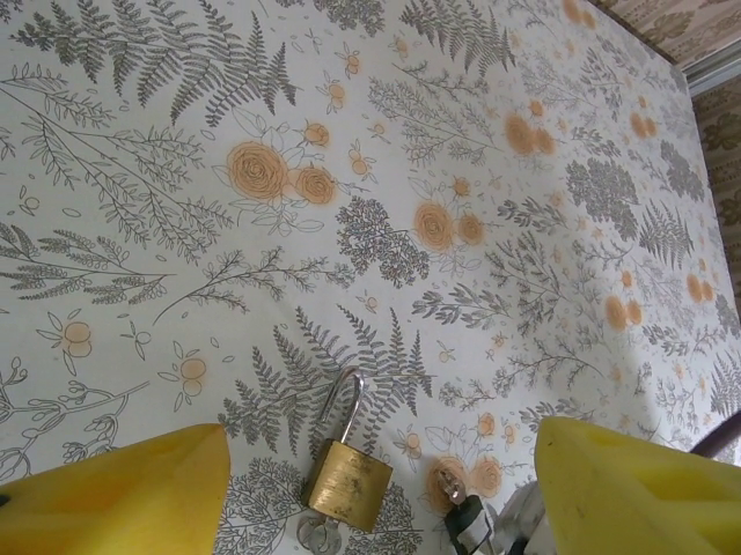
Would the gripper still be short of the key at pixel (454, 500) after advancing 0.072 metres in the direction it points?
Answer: yes
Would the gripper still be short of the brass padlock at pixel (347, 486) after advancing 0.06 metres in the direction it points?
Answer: yes
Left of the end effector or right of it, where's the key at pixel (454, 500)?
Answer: right
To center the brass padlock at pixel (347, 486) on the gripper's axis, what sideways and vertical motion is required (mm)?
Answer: 18 millimetres left / 151 millimetres down
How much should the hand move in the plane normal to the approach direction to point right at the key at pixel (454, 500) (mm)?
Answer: 54 millimetres right / 207 millimetres down
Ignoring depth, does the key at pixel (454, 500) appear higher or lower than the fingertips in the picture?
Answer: lower
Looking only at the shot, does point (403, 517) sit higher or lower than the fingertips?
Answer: lower
